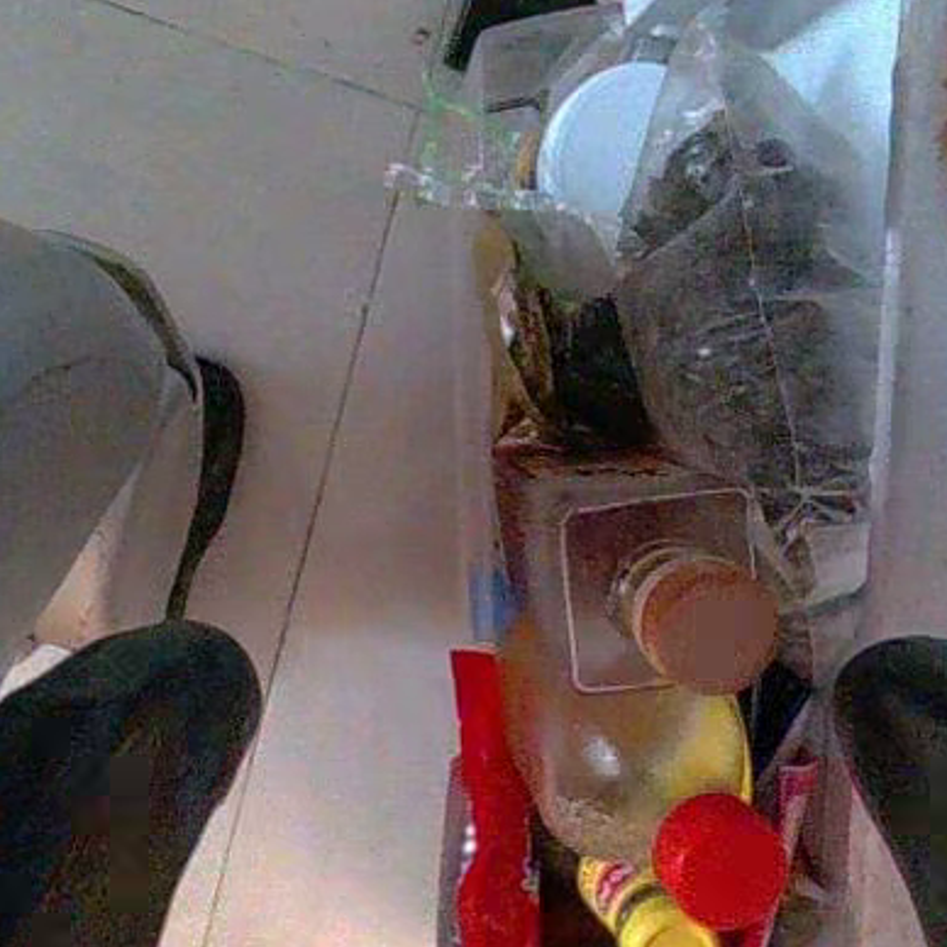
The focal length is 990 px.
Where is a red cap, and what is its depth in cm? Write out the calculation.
Pixel: (718, 860)
Endpoints: (679, 903), (762, 820)
Size in pixels = √((762 − 679)² + (903 − 820)²) = 117 px
True size ≈ 3.1 cm
Distance = focal length × true size / size in pixels = 990 × 3.1 / 117 = 26.2 cm
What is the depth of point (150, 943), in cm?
8.2
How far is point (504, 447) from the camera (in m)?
0.382
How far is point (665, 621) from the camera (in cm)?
21.8
